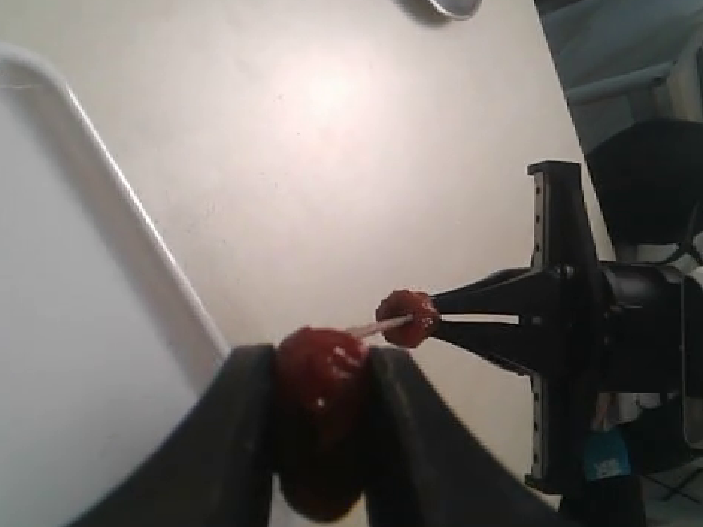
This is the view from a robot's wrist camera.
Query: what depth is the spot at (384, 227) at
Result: About 489 mm.
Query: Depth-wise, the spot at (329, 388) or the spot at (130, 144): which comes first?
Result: The spot at (329, 388).
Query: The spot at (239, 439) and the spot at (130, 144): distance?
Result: About 261 mm.
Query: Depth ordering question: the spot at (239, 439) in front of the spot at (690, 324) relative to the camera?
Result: Yes.
